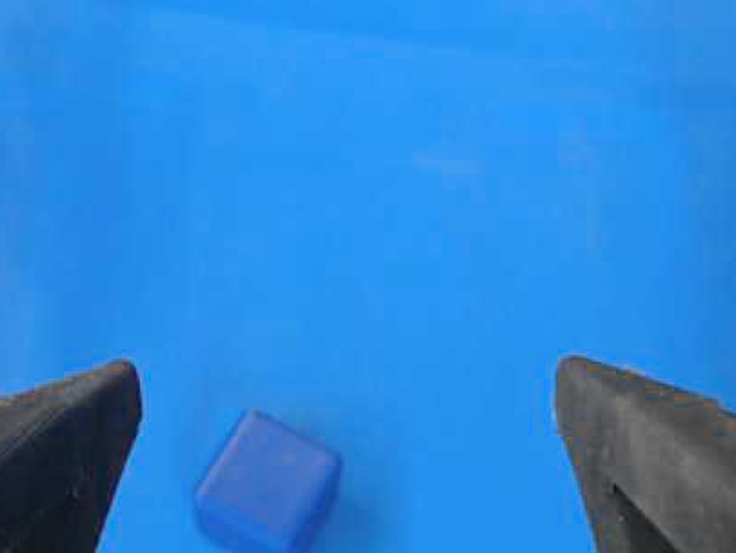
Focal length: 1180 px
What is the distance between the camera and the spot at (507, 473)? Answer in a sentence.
It's 44.6 centimeters away.
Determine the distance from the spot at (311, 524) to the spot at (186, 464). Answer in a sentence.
I get 6.0 centimeters.
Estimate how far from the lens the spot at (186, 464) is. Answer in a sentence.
It's about 43.6 centimeters away.
